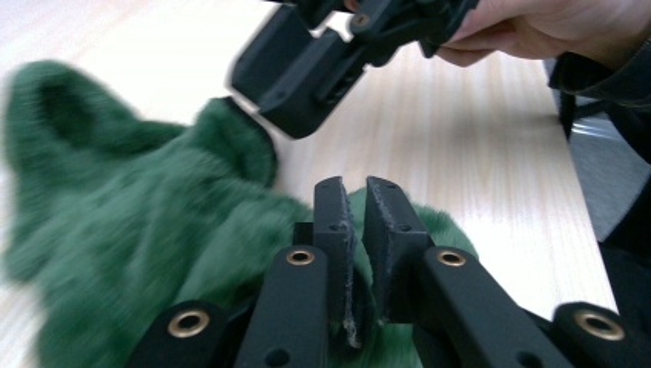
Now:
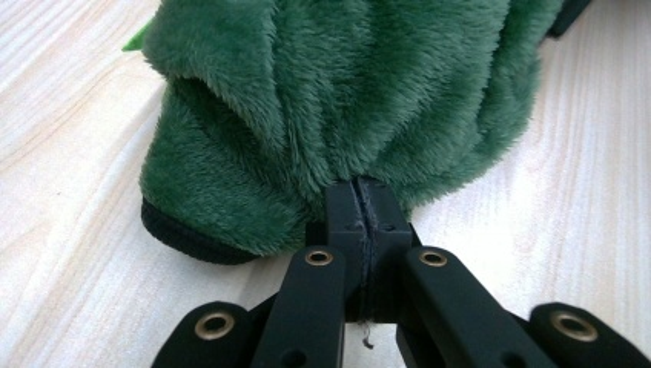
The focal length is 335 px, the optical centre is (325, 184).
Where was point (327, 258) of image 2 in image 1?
on the gripper
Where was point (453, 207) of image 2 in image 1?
out of view
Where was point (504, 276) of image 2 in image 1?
out of view
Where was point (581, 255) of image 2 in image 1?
out of view
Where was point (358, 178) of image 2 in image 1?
moved
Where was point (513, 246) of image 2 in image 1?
out of view
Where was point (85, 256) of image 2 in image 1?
out of view
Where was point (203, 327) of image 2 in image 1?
on the gripper
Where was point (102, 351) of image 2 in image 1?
out of view
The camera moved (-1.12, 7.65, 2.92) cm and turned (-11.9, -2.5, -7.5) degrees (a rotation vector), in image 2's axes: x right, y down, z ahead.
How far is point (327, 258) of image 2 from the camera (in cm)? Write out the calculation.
Match in image 1: it moves with the camera, so can't triangulate
Depth by eye ≈ 7.0 cm
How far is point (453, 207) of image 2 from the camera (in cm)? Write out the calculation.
Match in image 1: out of view, so can't triangulate
Depth by eye ≈ 13.3 cm
